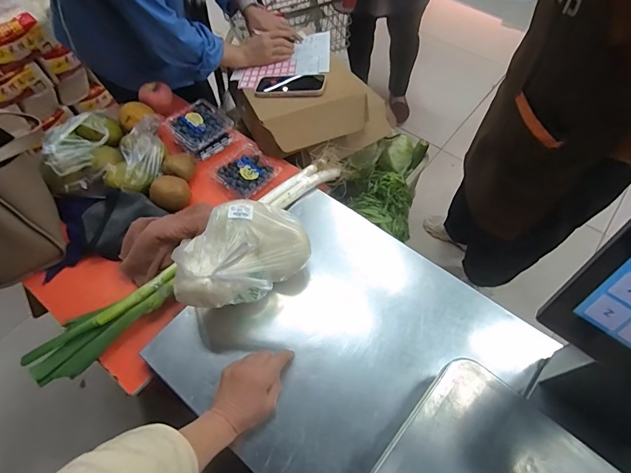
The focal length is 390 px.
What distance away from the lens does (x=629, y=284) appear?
261mm

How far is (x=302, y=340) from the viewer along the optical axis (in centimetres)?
66.0

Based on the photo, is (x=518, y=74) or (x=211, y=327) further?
(x=518, y=74)

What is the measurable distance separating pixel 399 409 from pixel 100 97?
1939 mm

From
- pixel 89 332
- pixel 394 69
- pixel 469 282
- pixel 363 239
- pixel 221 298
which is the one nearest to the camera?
pixel 221 298

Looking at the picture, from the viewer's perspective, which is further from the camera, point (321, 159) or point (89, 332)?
point (321, 159)

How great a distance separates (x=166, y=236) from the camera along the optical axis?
0.740 meters

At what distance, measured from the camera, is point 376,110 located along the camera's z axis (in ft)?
3.315

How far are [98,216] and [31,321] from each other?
1227 millimetres

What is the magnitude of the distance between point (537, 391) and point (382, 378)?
0.239 metres

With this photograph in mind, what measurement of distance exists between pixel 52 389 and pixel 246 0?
1.563 metres

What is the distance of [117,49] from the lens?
100.3cm

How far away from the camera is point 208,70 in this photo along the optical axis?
3.189ft

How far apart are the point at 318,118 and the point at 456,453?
2.394 ft

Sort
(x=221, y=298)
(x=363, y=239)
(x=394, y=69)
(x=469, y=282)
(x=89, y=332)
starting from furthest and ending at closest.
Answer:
(x=394, y=69) > (x=469, y=282) > (x=363, y=239) > (x=89, y=332) > (x=221, y=298)

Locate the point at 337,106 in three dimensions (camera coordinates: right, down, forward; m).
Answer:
(0.054, -0.315, 0.939)

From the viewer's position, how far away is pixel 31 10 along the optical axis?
1.512 m

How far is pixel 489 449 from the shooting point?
1.658ft

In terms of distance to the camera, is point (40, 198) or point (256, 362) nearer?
point (256, 362)

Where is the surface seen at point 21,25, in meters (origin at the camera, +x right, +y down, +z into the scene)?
(-1.078, -0.772, 1.423)

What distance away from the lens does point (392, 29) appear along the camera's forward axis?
1.923 m

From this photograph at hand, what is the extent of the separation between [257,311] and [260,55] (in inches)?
27.27

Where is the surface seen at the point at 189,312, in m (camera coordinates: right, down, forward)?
(-0.224, 0.135, 0.691)
